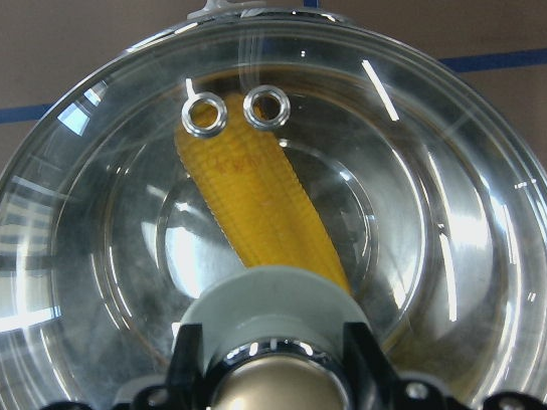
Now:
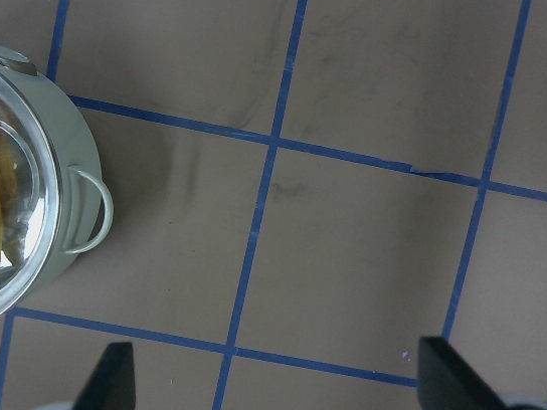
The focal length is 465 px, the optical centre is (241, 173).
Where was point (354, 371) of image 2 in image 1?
out of view
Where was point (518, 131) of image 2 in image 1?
out of view
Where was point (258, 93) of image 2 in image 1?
out of view
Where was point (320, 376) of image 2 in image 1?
out of view
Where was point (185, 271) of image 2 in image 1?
out of view
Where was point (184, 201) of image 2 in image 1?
out of view
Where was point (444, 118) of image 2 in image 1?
out of view
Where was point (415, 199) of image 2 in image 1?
out of view
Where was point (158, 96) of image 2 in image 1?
[493, 26]
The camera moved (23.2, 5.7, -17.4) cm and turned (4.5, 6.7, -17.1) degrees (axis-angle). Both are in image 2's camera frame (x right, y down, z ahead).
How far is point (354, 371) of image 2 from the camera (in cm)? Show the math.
In image 1: out of view, so can't triangulate
Depth ≈ 52.9 cm
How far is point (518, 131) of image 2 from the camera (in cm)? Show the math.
In image 1: out of view, so can't triangulate
Depth ≈ 51.0 cm
